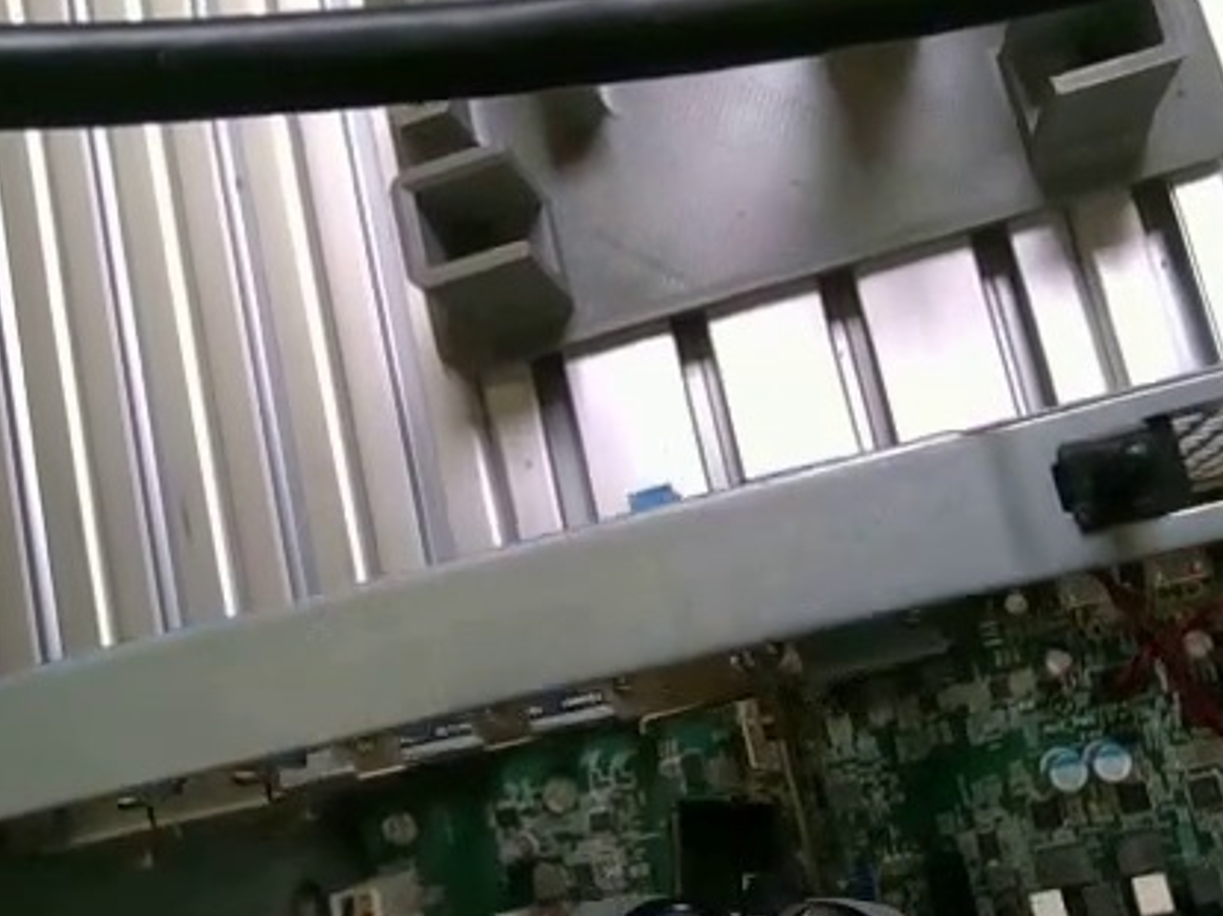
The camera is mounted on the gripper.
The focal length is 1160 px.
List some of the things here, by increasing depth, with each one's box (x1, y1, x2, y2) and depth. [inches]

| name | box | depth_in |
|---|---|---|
| black plastic connector | [1052, 418, 1194, 533] | 4.5 |
| gray plastic bracket | [395, 147, 572, 371] | 11.5 |
| gray plastic bracket | [389, 100, 477, 168] | 11.7 |

